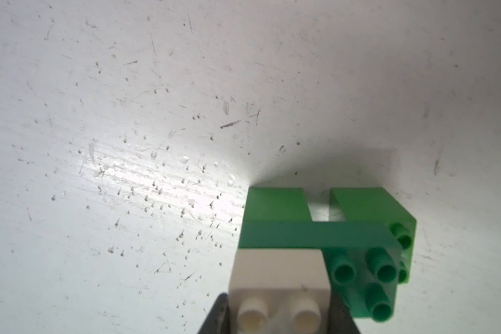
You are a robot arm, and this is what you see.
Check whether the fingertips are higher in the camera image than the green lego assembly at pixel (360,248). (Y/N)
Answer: N.
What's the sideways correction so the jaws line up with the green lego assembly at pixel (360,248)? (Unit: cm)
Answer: I'd say 3.1 centimeters right.
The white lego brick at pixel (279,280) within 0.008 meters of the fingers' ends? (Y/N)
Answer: N
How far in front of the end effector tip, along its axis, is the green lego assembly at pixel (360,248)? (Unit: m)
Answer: Roughly 0.018 meters.
